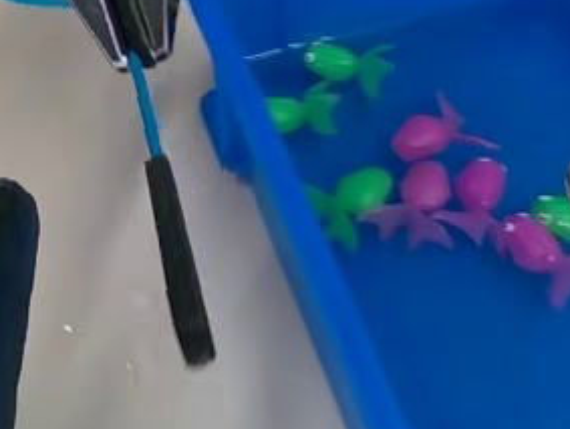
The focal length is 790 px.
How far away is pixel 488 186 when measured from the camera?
29.3 cm

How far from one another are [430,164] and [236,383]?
4.19 inches

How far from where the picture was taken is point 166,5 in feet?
0.538

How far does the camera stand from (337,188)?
0.301 metres

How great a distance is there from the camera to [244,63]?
0.256 metres

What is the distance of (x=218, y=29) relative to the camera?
0.267 metres

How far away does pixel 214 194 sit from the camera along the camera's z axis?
1.008 feet

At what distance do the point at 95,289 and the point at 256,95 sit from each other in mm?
100

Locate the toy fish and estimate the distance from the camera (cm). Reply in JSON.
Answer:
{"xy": [428, 186], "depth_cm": 29.3}

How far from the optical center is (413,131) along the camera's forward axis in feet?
0.998

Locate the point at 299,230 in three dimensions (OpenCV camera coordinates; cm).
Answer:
(0.4, 0.4, 22.6)

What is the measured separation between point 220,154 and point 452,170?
3.54 inches

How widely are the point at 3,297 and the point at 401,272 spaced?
0.712ft

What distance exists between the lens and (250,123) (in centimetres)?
24.0

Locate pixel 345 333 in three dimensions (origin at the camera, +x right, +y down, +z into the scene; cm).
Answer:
(1.6, 3.0, 21.2)

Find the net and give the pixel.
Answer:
(180, 262)
